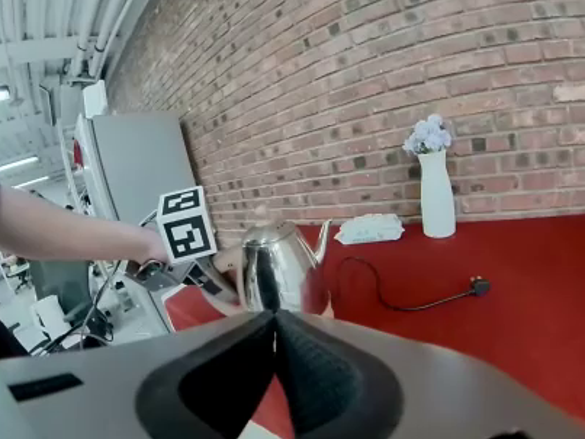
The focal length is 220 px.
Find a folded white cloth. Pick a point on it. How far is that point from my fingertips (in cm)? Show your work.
Where the fingertips would meet: pixel (261, 308), depth ~ 10.7 cm
Folded white cloth: pixel (372, 228), depth ~ 63.6 cm
Ahead = object depth - fingertip depth = 63.6 - 10.7 = 52.9 cm
Right of the fingertips ~ 30.6 cm
Down from the fingertips ~ 1.7 cm
Distance = sqrt(ahead**2 + right**2 + down**2) = sqrt(52.9**2 + 30.6**2 + 1.7**2) = 61.1 cm
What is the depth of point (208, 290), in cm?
31.9
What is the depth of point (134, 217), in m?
1.02
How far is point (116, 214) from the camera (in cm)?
94.9
